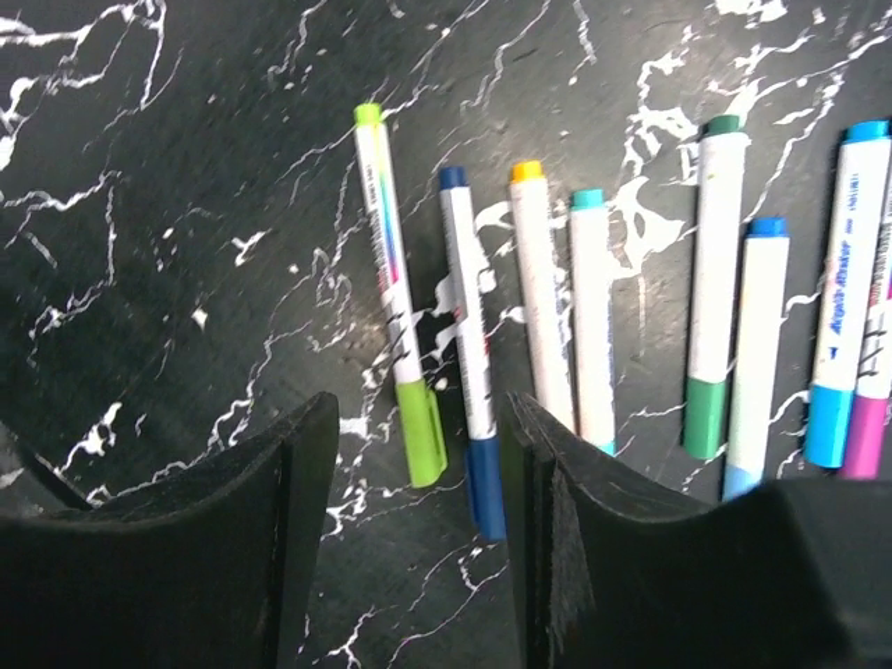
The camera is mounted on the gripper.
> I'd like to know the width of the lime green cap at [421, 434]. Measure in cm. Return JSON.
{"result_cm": 1.5}
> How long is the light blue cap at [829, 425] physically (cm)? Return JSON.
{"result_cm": 3.0}
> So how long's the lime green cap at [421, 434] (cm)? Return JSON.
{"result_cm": 4.0}
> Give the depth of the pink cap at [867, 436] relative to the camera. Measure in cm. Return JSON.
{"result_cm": 19.8}
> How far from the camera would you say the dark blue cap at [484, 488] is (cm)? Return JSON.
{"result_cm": 21.1}
